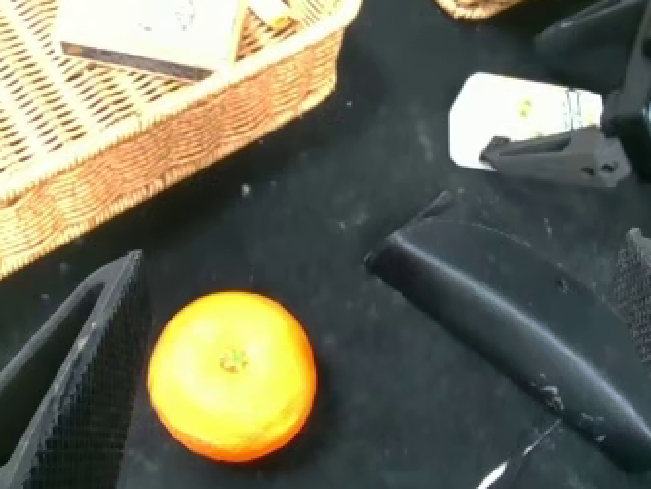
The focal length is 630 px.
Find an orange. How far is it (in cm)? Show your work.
Position in the image: (230, 359)
Edges: (231, 293), (231, 460)
Apparent size = 460 - 293 = 167 px
True size: about 7.1 cm
Depth = focal length * true size / apparent size = 630 * 7.1 / 167 = 26.8 cm
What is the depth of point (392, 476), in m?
0.307
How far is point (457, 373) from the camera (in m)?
0.332
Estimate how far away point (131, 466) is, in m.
0.289
